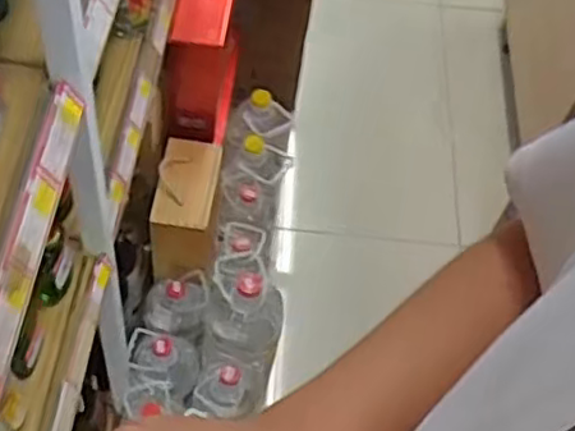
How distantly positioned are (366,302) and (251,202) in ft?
1.619

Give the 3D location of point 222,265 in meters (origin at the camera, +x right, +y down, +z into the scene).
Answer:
(-0.117, 0.090, 1.413)

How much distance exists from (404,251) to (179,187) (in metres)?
0.675

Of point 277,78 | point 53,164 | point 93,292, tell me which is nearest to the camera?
point 53,164

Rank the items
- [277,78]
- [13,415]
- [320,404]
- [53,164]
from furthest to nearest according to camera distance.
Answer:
[277,78] > [13,415] > [53,164] > [320,404]

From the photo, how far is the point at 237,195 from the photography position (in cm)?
159.9

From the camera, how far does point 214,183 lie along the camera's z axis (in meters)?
1.432

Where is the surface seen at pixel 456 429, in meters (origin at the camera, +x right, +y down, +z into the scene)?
(0.068, 0.086, 0.320)

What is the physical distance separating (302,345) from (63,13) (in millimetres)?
1428

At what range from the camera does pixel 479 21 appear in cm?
223.1

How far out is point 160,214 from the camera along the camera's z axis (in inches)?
54.92

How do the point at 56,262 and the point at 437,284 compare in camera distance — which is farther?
the point at 56,262

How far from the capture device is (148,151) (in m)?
1.477

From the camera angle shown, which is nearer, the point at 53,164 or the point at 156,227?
the point at 53,164

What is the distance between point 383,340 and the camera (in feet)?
1.416

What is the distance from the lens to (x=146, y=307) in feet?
5.053

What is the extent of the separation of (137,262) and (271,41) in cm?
60.3

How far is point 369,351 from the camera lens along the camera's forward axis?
0.428m

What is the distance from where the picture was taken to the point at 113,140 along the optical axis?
1062mm

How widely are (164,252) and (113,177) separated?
18.41 inches

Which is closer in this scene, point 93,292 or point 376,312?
point 93,292

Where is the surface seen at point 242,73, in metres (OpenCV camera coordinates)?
(-0.104, -0.322, 1.794)

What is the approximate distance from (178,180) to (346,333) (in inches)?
29.37
